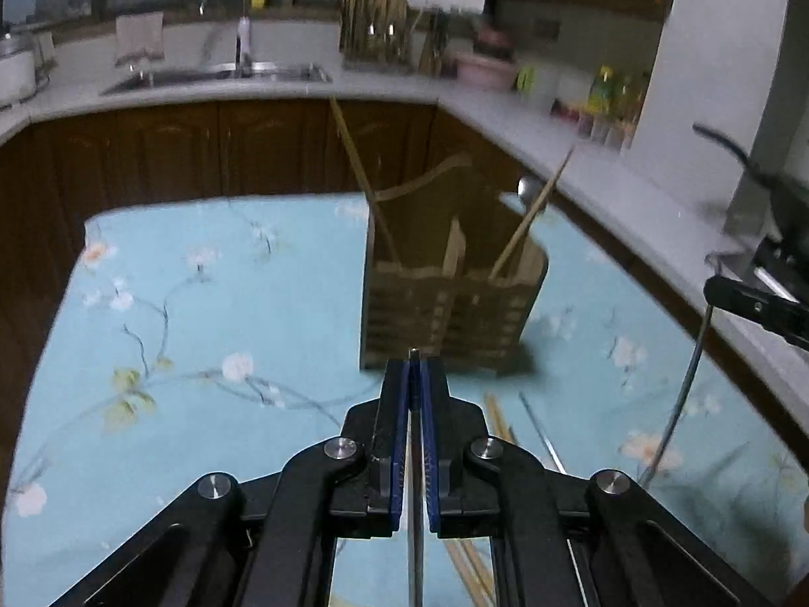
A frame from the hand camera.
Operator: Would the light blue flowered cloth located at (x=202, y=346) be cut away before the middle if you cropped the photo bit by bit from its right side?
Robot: No.
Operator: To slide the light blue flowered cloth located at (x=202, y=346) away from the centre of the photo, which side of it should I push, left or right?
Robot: Right.
